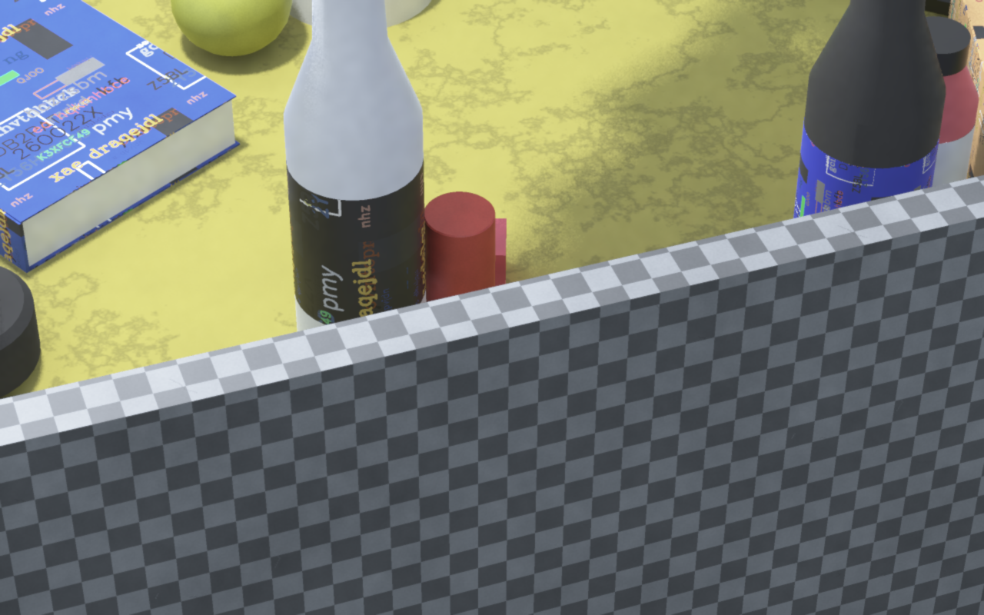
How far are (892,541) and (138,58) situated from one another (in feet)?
1.760

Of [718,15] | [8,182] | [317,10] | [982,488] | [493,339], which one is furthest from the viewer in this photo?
[718,15]

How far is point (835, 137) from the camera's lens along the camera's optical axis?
1100 mm

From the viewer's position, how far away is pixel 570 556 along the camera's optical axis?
34.69 inches

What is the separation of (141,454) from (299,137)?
318mm

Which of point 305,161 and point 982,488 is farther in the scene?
point 305,161

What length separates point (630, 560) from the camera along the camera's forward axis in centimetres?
89.4

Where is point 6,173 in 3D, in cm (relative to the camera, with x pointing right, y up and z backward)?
(-23.6, 6.5, -123.1)

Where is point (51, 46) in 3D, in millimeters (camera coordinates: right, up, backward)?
(-228, 135, -1310)

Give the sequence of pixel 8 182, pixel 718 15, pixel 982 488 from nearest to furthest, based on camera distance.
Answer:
pixel 982 488 → pixel 8 182 → pixel 718 15

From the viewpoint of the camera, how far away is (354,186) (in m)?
1.079

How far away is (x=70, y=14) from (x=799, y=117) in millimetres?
386

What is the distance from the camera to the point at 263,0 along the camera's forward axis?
132.2 centimetres

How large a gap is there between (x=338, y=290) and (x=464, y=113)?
22.8cm

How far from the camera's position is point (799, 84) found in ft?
4.398

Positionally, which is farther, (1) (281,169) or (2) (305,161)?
(1) (281,169)

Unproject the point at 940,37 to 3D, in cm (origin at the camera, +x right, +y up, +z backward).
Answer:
(20.9, 12.6, -117.8)

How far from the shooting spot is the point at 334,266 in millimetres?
1111

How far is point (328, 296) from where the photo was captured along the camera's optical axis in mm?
1124

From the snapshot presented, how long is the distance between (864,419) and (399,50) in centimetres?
53.8

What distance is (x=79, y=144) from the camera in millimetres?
1248

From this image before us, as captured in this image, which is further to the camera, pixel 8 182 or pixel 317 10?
pixel 8 182

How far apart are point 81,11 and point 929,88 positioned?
1.561 ft
